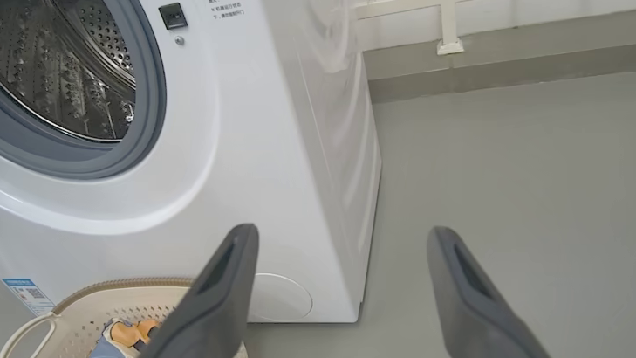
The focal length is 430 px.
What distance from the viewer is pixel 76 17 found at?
2.130 feet

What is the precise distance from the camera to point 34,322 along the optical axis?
0.577 metres

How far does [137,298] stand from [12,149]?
25.5 centimetres

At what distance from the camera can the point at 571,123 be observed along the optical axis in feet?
2.946

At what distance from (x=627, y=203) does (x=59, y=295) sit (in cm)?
92.1

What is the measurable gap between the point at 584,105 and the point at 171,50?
907 mm

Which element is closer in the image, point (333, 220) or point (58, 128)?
point (333, 220)

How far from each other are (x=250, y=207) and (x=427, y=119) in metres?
0.689

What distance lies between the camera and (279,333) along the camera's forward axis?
64.3cm

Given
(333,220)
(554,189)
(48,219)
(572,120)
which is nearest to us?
(333,220)

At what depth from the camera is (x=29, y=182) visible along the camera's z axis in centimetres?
57.5

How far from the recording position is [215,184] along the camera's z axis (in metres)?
0.488

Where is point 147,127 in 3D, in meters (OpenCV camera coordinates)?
(-0.186, -0.055, 0.477)

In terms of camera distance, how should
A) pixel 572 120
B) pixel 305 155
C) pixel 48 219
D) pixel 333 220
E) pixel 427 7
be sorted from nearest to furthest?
pixel 305 155 < pixel 333 220 < pixel 48 219 < pixel 572 120 < pixel 427 7

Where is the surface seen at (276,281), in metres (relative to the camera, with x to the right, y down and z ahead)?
(-0.054, 0.135, 0.571)

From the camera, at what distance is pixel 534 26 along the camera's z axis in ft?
3.908

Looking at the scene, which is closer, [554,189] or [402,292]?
[402,292]

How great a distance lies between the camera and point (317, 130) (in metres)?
0.475

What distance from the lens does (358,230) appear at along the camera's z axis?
64.0cm

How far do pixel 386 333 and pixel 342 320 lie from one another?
6.5 cm

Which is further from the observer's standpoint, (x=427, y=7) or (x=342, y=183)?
(x=427, y=7)

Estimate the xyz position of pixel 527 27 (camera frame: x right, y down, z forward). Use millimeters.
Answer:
(600, -432, 1201)

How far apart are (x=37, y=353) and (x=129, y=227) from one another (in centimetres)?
20.2
